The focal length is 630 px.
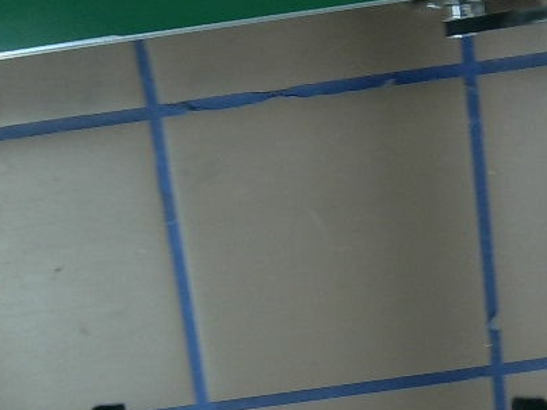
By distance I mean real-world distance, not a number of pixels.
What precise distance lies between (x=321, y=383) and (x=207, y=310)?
10.9cm

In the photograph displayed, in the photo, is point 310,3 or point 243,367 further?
point 243,367

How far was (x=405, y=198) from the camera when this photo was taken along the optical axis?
482 millimetres

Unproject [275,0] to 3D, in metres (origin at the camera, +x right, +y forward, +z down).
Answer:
(0.001, 0.386, -0.127)

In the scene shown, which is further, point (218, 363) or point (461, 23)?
point (218, 363)

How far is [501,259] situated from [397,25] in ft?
0.652

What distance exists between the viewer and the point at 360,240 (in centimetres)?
48.7

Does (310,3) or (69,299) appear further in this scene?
(69,299)

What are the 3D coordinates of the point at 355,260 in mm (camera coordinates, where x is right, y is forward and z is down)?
(64, 490, 43)

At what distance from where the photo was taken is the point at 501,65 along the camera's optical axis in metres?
0.466

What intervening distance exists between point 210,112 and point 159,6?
10.1cm

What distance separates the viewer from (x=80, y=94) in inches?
18.20

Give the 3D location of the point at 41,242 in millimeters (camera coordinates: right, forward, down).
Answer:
(-178, 482, 29)

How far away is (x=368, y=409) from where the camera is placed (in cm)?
51.2

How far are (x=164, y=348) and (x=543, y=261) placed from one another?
0.306 metres

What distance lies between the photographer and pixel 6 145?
468mm

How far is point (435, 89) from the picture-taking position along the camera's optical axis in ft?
1.537

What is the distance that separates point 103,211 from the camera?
47.9 cm

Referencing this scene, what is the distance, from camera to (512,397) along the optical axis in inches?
20.21

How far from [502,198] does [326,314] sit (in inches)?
6.44

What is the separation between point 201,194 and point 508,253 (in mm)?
244
